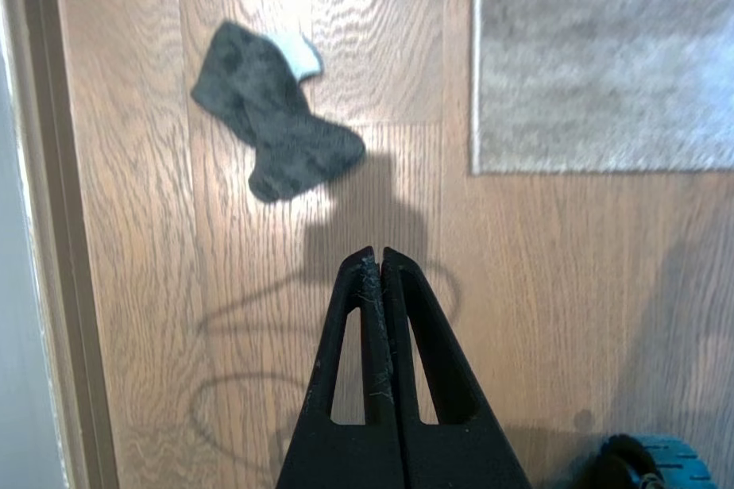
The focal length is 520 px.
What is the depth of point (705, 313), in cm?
56.5
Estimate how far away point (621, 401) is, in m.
0.588
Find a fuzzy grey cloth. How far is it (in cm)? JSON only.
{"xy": [247, 90], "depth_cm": 45.6}
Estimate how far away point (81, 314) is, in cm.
53.0
